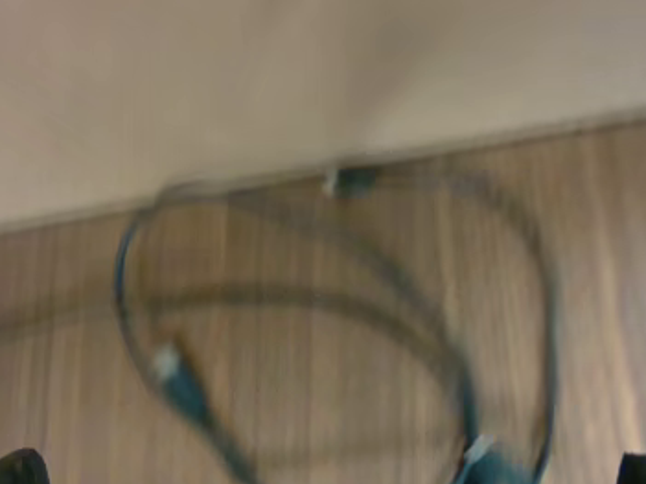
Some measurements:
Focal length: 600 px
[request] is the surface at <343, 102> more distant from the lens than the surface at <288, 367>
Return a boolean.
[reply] False
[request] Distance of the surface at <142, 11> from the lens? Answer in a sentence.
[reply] The surface at <142, 11> sits 20.5 cm from the camera.
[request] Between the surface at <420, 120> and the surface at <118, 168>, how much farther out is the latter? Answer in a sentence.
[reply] The additional distance from the camera to the surface at <118, 168>, beyond the surface at <420, 120>, is 4.2 cm.
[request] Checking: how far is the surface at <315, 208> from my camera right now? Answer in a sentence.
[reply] The camera is separated from the surface at <315, 208> by 32.4 cm.
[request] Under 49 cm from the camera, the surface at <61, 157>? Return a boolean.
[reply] True
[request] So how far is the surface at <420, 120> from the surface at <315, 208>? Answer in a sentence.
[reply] A string stretched from the surface at <420, 120> to the surface at <315, 208> would measure 7.8 cm.
